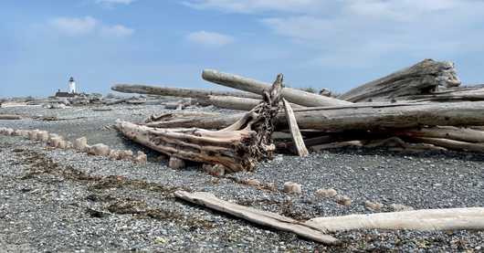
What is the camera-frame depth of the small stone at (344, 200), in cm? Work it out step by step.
Opposite edges: (334, 199), (351, 201)
Real size across the view ≈ 20.9 cm
Size in the image = sqrt((351 - 334)^2 + (201 - 199)^2) = 17 px
Focal length ≈ 520 px
Distance = focal length * real size / size in the image = 520 * 20.9 / 17 = 639.3 cm
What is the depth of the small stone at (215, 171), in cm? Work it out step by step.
Opposite edges: (202, 169), (225, 170)
Real size across the view ≈ 37.2 cm
Size in the image = sqrt((225 - 202)^2 + (170 - 169)^2) = 23 px
Distance = focal length * real size / size in the image = 520 * 37.2 / 23 = 841.0 cm
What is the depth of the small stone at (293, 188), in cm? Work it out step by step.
Opposite edges: (283, 186), (301, 189)
Real size across the view ≈ 25.8 cm
Size in the image = sqrt((301 - 283)^2 + (189 - 186)^2) = 18 px
Distance = focal length * real size / size in the image = 520 * 25.8 / 18 = 745.3 cm
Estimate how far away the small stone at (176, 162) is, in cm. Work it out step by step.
Opposite edges: (168, 162), (185, 163)
Real size across the view ≈ 30.0 cm
Size in the image = sqrt((185 - 168)^2 + (163 - 162)^2) = 17 px
Distance = focal length * real size / size in the image = 520 * 30.0 / 17 = 917.6 cm
